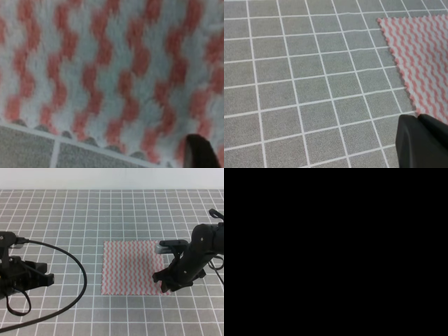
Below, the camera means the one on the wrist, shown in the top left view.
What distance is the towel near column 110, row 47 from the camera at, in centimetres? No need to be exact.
13 cm
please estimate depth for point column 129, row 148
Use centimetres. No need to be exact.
14 cm
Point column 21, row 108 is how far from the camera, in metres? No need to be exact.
0.14 m
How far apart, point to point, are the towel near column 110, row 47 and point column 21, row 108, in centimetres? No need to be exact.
5 cm
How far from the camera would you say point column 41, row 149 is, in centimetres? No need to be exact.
14 cm
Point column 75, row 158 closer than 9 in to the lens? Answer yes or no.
yes
